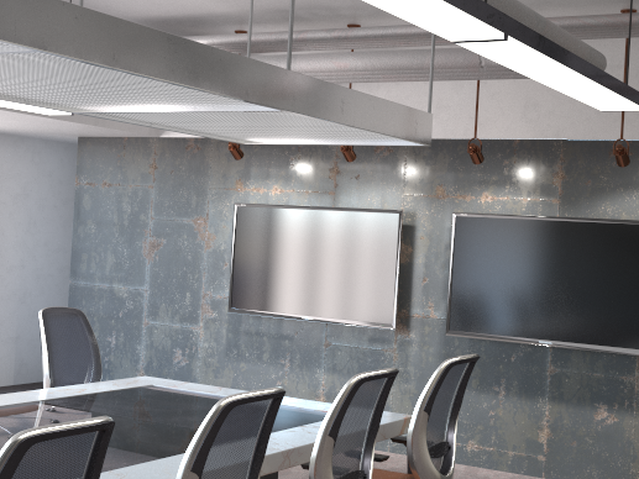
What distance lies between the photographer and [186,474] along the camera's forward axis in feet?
12.2

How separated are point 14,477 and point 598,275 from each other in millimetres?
5708

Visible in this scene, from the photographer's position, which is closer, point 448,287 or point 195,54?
point 195,54

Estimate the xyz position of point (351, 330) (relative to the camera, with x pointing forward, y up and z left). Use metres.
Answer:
(9.07, -0.75, -0.26)

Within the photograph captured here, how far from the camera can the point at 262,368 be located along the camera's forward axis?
31.1 ft

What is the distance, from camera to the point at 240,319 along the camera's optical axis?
379 inches

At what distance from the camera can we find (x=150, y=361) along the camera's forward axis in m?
10.1

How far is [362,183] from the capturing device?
9.05 metres

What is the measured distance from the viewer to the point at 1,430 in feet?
16.3

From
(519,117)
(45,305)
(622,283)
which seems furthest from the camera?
(45,305)

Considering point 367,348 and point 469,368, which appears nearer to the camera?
point 469,368

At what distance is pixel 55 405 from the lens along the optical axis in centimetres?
571

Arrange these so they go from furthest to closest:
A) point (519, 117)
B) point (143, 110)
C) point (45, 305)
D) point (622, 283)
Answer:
point (45, 305), point (519, 117), point (622, 283), point (143, 110)

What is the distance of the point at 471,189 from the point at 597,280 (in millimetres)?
1244

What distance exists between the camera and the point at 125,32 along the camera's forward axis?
4143 mm

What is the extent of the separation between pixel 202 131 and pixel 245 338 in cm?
323

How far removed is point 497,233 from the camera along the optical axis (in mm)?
8329

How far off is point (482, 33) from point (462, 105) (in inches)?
190

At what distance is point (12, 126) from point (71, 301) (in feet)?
5.98

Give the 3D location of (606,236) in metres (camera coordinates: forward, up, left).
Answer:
(7.92, 0.02, -2.06)

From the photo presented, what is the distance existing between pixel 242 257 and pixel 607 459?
3.44 m

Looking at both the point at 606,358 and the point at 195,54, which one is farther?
the point at 606,358

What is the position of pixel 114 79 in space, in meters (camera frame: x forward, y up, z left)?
(4.57, 0.67, 0.86)
